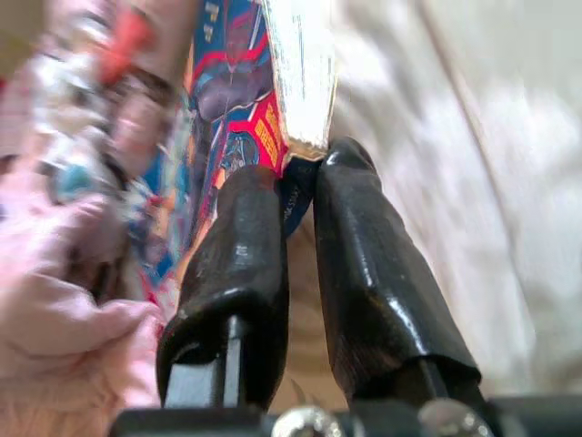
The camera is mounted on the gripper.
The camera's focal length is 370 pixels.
What's the distance from my viewpoint to the spot at pixel (x=34, y=316)? Answer: About 7.4 inches
Report the depth value at the spot at pixel (x=150, y=125). Answer: About 12.0 inches
Would the spot at pixel (x=111, y=325) be more than 13 inches from the camera in this shot? Answer: No
Which object has the greater depth, the spot at pixel (x=151, y=328) or the spot at pixel (x=462, y=13)? Answer: The spot at pixel (x=151, y=328)
Checking: how far is the spot at pixel (x=119, y=42) from my camera right now? Answer: About 11.6 inches
How far back from the lens is the spot at pixel (x=45, y=280)? Answer: About 7.9 inches
Using depth, how far is the spot at pixel (x=150, y=125) from the spot at pixel (x=151, y=328)? Answer: About 6.6 inches
